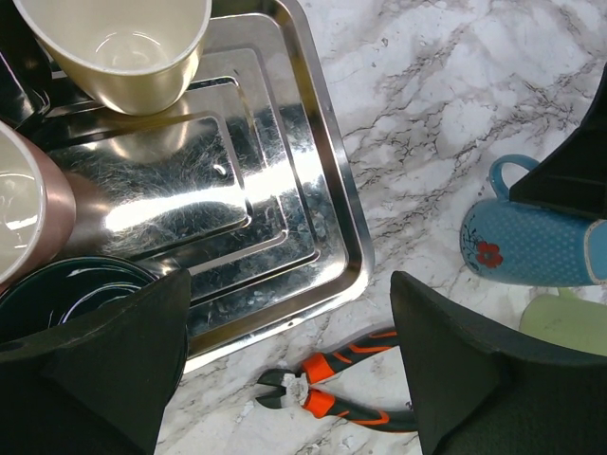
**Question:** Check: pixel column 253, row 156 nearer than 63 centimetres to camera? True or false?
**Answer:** True

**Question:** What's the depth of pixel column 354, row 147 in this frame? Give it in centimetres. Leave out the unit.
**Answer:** 31.8

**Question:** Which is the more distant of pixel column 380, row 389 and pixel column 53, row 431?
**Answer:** pixel column 380, row 389

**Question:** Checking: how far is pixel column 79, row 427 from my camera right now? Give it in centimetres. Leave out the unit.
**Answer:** 7.7

